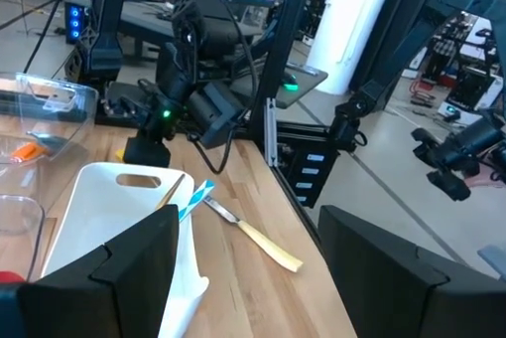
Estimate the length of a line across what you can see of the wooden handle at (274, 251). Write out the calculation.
Real span ≈ 10.5 cm
Edge pixels: (237, 225), (298, 268)
Apparent span = √((298 − 237)² + (268 − 225)²) = 75 px
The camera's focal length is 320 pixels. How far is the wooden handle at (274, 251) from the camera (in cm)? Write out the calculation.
Depth = focal length × real span ÷ apparent span = 320 × 10.5 ÷ 75 = 44.8 cm
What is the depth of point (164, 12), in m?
1.109
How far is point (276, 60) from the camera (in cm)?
65.1
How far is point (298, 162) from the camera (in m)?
0.800
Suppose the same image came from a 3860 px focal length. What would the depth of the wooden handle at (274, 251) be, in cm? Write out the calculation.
Depth = focal length × real span ÷ apparent span = 3860 × 10.5 ÷ 75 = 540.4 cm
